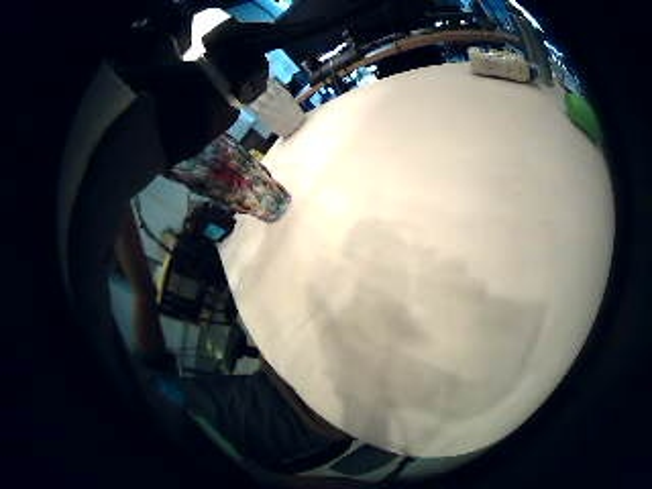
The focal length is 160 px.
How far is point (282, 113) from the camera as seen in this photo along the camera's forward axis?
444 mm

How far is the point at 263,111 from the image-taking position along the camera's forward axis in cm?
41.9

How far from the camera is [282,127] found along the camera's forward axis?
47.7 cm
